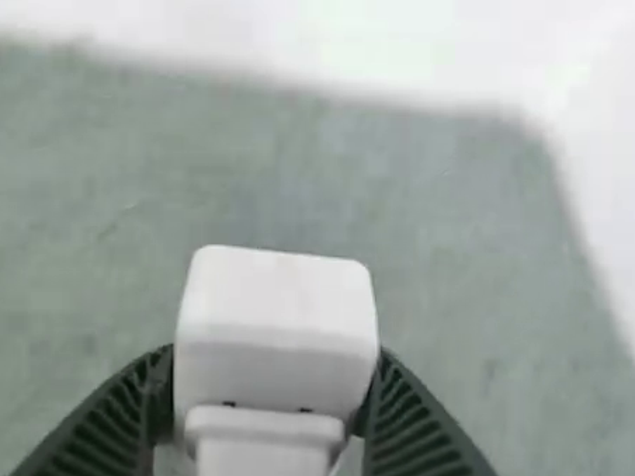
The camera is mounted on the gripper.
- closer one (the spot at (54,103), the spot at (447,10)): the spot at (54,103)
- foreground pick, the spot at (167,179) vs the spot at (6,377): the spot at (6,377)
- the spot at (389,320) minus the spot at (58,180) depth: 1.9 inches
- depth to the spot at (474,357): 12.9 inches
